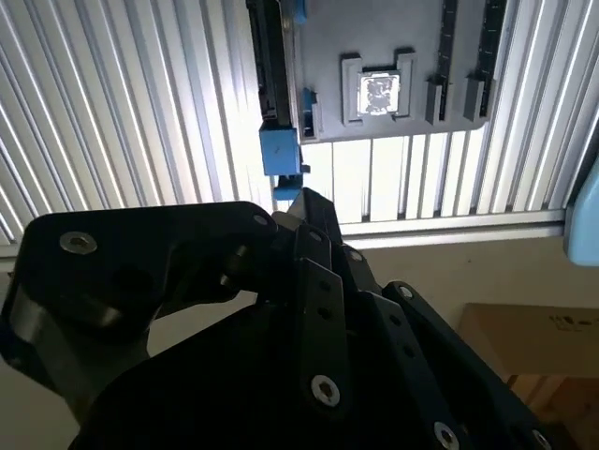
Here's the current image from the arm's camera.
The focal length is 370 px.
1. How far does the camera sit from the disk near (278, 89)?
[1] 32.7 cm
[2] 19.0 cm
2
2. Is the distance from the camera to the small square CPU chip near (379, 91) greater than the distance to the spot at (586, 169)?
[1] No
[2] Yes
1
3. Compute the depth of the spot at (436, 110) in camera coordinates.
[1] 56.2 cm
[2] 31.8 cm
2
4. How far away does the spot at (517, 252) sit from the point where this was shot?
[1] 228.5 cm
[2] 109.9 cm
2
5. Give me the range from the camera to the spot at (295, 138).
[1] 10.3 cm
[2] 19.9 cm
2
6. What is the distance between the camera and the spot at (54, 297)?
[1] 3.9 cm
[2] 6.2 cm
2
7. How far is the spot at (224, 165) from me, looking through this camera?
[1] 37.3 cm
[2] 73.0 cm
1
8. Distance of the spot at (475, 22) from the lens?
[1] 30.0 cm
[2] 14.4 cm
1
